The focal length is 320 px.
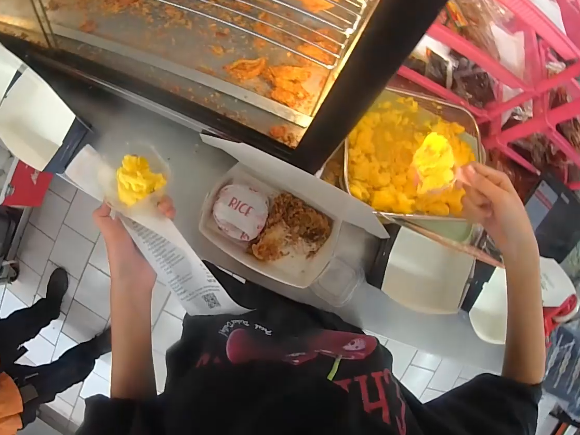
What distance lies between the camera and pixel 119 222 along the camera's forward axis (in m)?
0.313

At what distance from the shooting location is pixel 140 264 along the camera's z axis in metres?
0.318

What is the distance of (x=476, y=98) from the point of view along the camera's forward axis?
1.750 ft

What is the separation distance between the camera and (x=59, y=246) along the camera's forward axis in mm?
1201

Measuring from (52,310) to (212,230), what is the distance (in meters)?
1.269

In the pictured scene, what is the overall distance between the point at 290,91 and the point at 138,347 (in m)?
0.366

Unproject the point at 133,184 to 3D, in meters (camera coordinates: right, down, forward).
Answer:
(-0.163, -0.032, 0.305)

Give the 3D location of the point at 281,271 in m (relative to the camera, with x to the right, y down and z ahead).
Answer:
(-0.013, 0.086, 0.502)

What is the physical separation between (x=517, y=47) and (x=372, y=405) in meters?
0.647

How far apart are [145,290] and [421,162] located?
335mm

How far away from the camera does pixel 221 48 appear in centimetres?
38.7

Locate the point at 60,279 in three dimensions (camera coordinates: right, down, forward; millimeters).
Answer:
(-1074, 332, 1226)

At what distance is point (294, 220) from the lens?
0.509 meters

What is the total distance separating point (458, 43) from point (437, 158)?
0.244m

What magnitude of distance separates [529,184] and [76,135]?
37.41 inches

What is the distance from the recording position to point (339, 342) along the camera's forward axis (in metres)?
0.343

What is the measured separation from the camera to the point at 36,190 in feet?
3.242

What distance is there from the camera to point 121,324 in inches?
12.40
